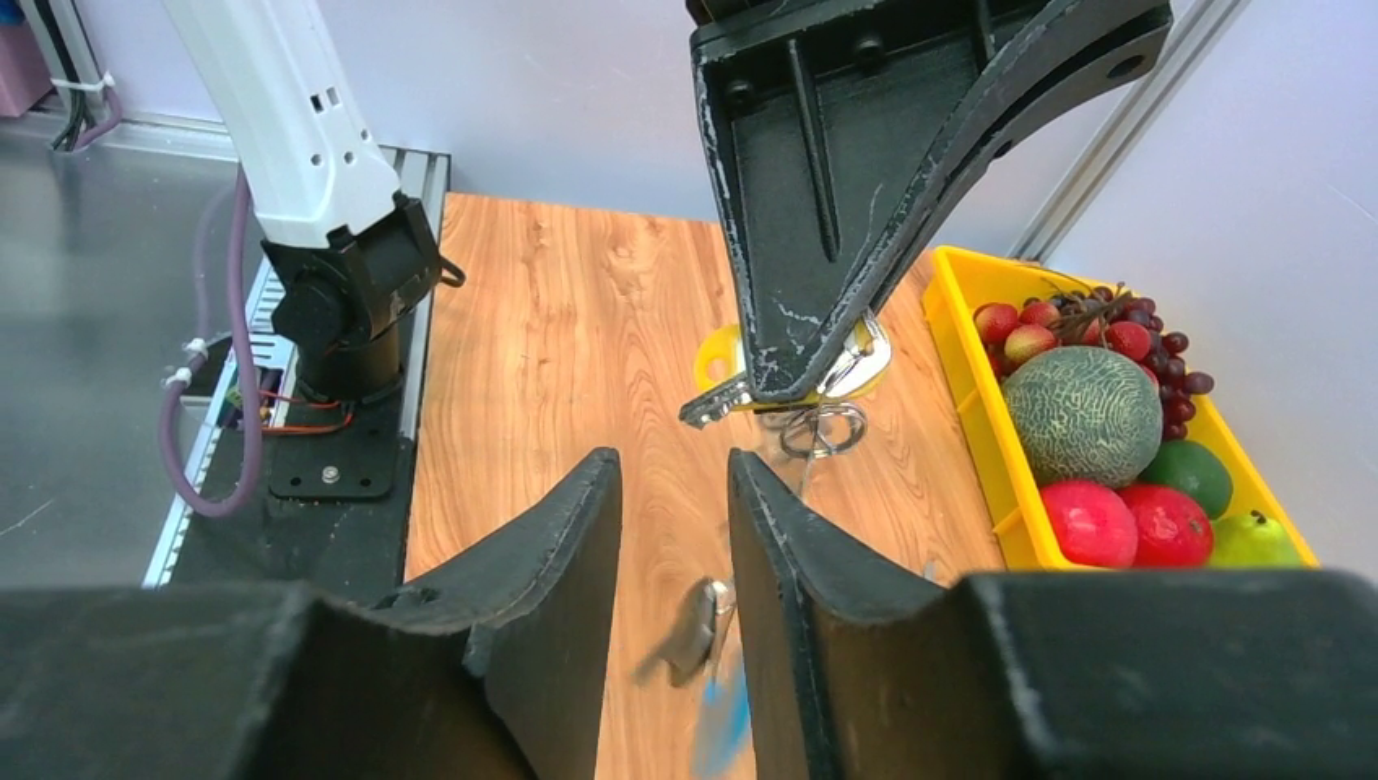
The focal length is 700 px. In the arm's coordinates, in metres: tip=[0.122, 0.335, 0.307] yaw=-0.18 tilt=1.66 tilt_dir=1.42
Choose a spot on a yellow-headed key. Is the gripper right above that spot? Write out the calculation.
Yellow-headed key: at (725, 364)
Going straight down, the gripper lands: below the picture
Error right in the picture ≈ 0.017 m
Error up in the picture ≈ 0.036 m
Picture right, in the arm's axes = (cos(yaw), sin(yaw)) = (cos(-0.18), sin(-0.18)) = (0.984, -0.179)
Picture up, in the arm's axes = (-sin(yaw), cos(yaw)) = (0.179, 0.984)
Move = error right × picture right + error up × picture up = 0.017 × (0.984, -0.179) + 0.036 × (0.179, 0.984) = (0.023, 0.032) m
Goal = tip + move = (0.122, 0.335) + (0.023, 0.032) = (0.145, 0.367) m
Distance to move = √(0.023² + 0.032²) = 0.039 m
Lined up (within 0.02 m)? 0.039 ≥ 0.02, so no
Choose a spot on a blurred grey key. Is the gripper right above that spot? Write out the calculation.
Blurred grey key: at (704, 628)
Going straight down, the gripper lands: below the picture
Error right in the picture ≈ 0.095 m
Error up in the picture ≈ 0.109 m
Picture right, in the arm's axes = (cos(yaw), sin(yaw)) = (cos(-0.18), sin(-0.18)) = (0.984, -0.179)
Picture up, in the arm's axes = (-sin(yaw), cos(yaw)) = (0.179, 0.984)
Move = error right × picture right + error up × picture up = 0.095 × (0.984, -0.179) + 0.109 × (0.179, 0.984) = (0.113, 0.090) m
Goal = tip + move = (0.122, 0.335) + (0.113, 0.090) = (0.235, 0.425) m
Distance to move = √(0.113² + 0.090²) = 0.144 m
Lined up (within 0.02 m)? 0.144 ≥ 0.02, so no
